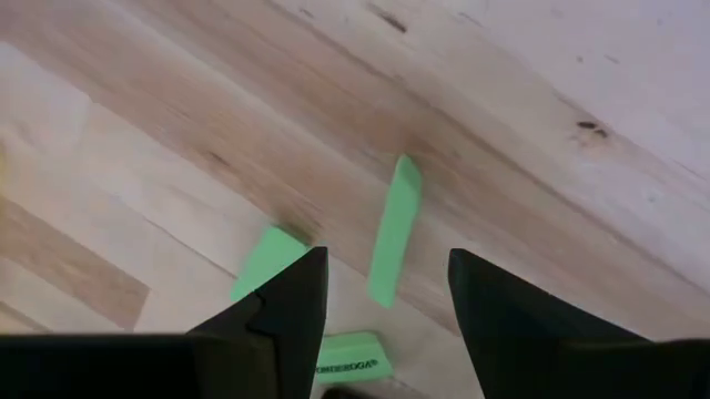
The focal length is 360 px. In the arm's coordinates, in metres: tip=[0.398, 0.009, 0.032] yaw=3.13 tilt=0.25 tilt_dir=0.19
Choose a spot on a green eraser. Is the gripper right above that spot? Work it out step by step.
Green eraser: at (405, 187)
Going straight down, the gripper lands at: (402, 218)
Gap right in the image ≈ 0.001 m
Gap up in the image ≈ 0.011 m
Image right, in the arm's axes = (cos(yaw), sin(yaw)) = (cos(3.13), sin(3.13)) = (-1.000, 0.012)
Image up, in the arm's axes = (-sin(yaw), cos(yaw)) = (-0.012, -1.000)
Move = gap right × image right + gap up × image up = 0.001 × (-1.000, 0.012) + 0.011 × (-0.012, -1.000) = (-0.001, -0.011) m
New position = tip + move = (0.398, 0.009) + (-0.001, -0.011) = (0.397, -0.002) m
Length of the move = √((-0.001)² + (-0.011)²) = 0.011 m
Lined up (within 0.02 m)? 0.011 < 0.02, so yes
